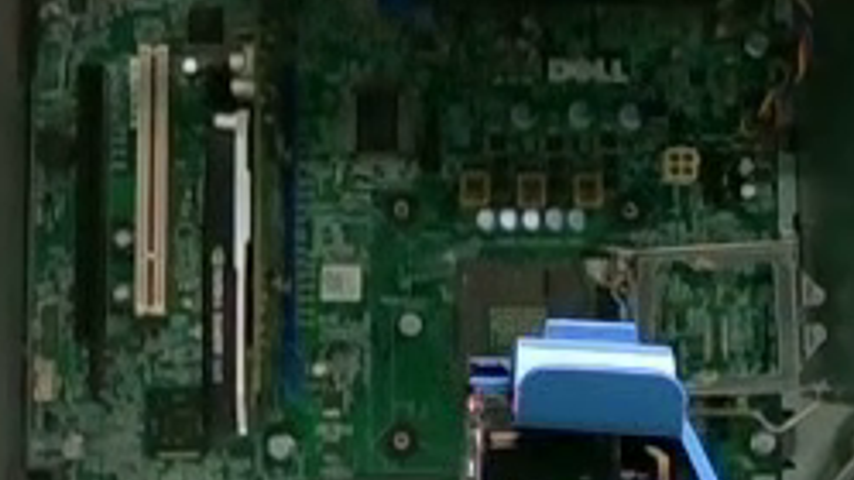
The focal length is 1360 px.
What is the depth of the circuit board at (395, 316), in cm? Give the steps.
True span ≈ 24.4 cm
Opposite edges: (31, 306), (792, 328)
Span in the image = √((792 − 31)² + (328 − 306)²) = 761 px
Distance = focal length × true span ÷ span in the image = 1360 × 24.4 ÷ 761 = 43.6 cm
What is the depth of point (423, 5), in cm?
44.5
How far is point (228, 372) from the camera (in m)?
0.367
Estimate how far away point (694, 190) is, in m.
0.446
